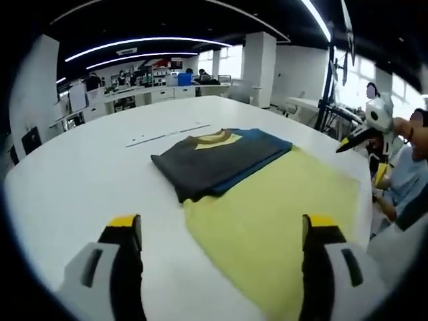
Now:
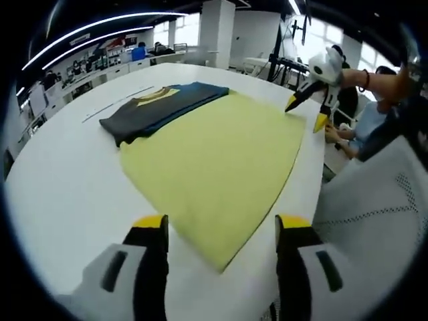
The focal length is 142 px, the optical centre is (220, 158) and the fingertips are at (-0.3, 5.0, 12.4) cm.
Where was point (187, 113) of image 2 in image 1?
[256, 172]
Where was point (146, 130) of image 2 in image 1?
[215, 188]
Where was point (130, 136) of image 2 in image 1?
[198, 193]
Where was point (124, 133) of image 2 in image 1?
[190, 188]
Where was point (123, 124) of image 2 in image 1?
[183, 172]
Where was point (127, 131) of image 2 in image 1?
[193, 186]
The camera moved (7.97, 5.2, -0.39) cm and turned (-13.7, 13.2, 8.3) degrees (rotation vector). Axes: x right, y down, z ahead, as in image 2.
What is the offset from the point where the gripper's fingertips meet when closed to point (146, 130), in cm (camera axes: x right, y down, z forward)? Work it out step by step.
In image 1: (215, 188)
Lens distortion: too large to triangulate
Depth ≈ 23.0 cm
Right of the camera ≈ -13.6 cm
Down from the camera ≈ -5.2 cm
From the fingertips = (right, down, depth) - fingertips = (-13.6, -5.2, 23.0) - (-0.3, 5.0, 12.4) = (-13.3, -10.2, 10.6) cm
Is that point where the fingertips would close? no
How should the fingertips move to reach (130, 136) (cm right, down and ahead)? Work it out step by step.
In image 1: (198, 193)
Lens distortion: too large to triangulate
Depth ≈ 21.7 cm
Right of the camera ≈ -16.3 cm
Down from the camera ≈ -4.0 cm
From the fingertips = (right, down, depth) - fingertips = (-16.3, -4.0, 21.7) - (-0.3, 5.0, 12.4) = (-16.0, -9.0, 9.3) cm
Is that point where the fingertips would close? no
